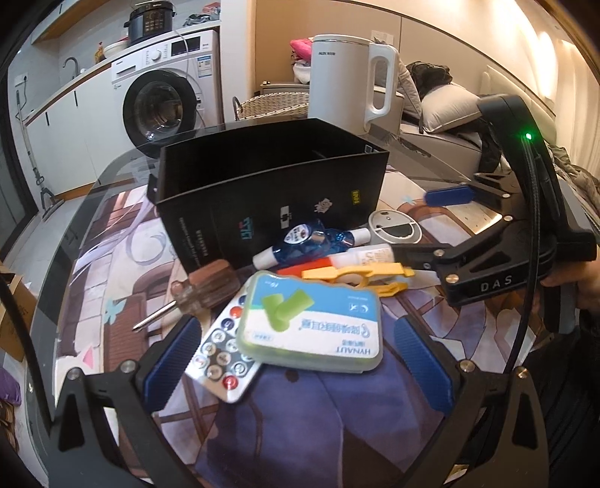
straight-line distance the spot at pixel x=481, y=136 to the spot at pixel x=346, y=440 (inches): 63
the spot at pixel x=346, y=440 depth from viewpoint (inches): 4
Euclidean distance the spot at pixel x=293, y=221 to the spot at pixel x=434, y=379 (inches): 5
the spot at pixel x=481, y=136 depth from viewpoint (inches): 37
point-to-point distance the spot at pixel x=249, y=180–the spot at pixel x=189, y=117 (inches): 41
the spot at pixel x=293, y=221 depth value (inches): 7
